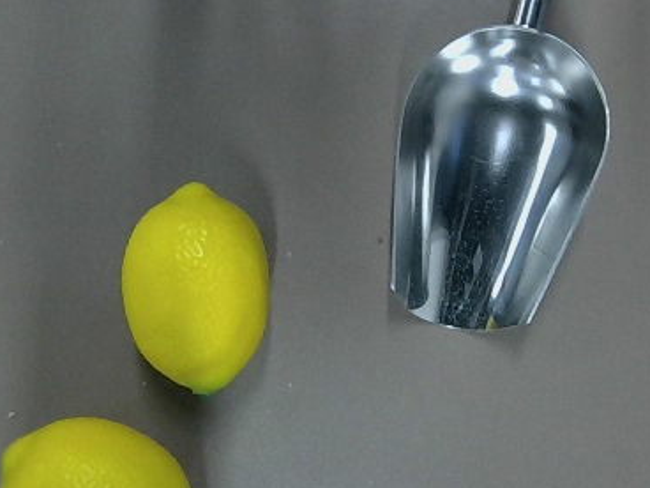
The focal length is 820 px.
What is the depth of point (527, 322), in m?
0.418
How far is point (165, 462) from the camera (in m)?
0.369
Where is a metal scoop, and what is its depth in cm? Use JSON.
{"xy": [504, 126], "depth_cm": 38.6}
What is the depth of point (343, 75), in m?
0.421
